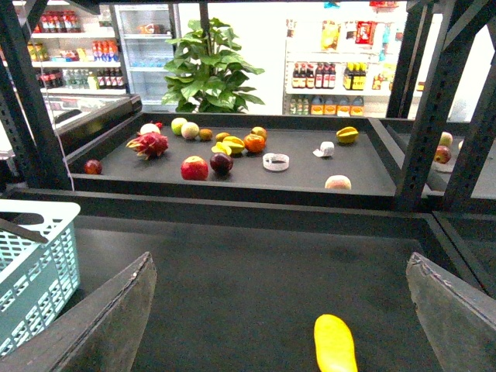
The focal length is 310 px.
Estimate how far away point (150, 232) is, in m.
0.841
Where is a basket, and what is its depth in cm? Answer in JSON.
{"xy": [35, 266], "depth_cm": 50.3}
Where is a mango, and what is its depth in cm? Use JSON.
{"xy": [335, 342], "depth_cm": 50.7}
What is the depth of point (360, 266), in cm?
71.4
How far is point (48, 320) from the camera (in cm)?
55.1
